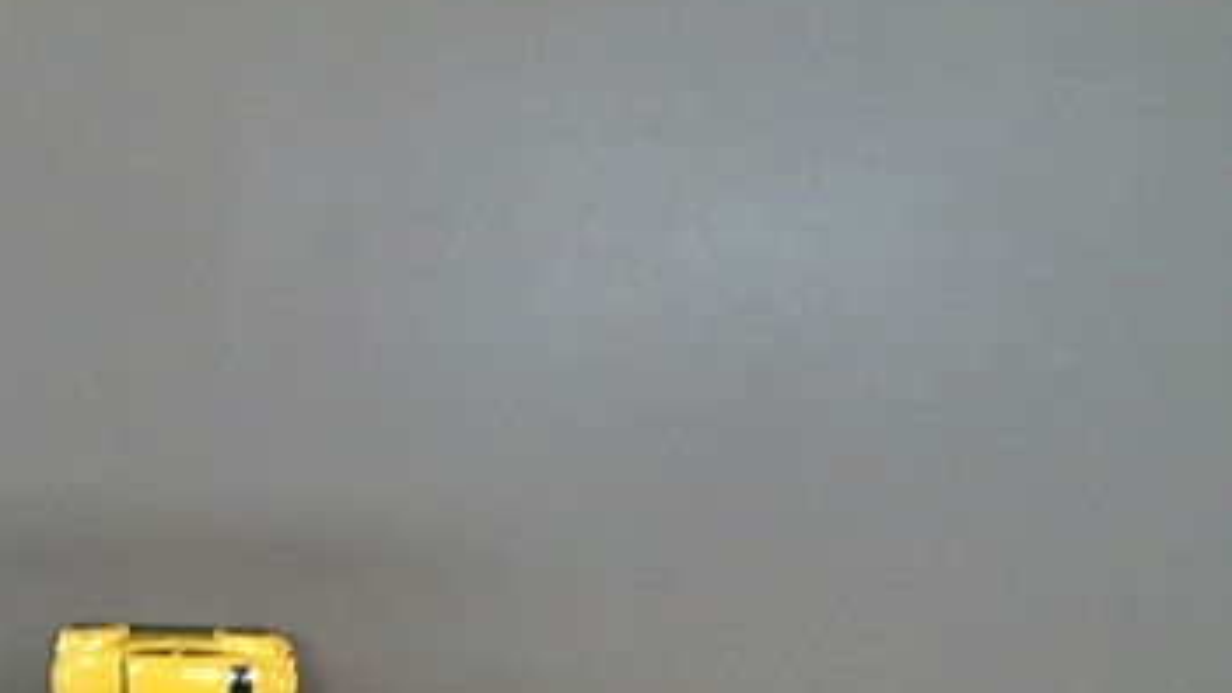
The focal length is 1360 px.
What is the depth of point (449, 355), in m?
0.592
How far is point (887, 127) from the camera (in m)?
0.577
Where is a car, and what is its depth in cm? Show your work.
Pixel: (176, 684)
Edge pixels: (50, 679), (298, 686)
Span in the image = sqrt((298 - 50)^2 + (686 - 679)^2) = 248 px
True span ≈ 10.5 cm
Distance from the camera = focal length * true span / span in the image = 1360 * 10.5 / 248 = 57.6 cm
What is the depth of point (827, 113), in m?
0.577
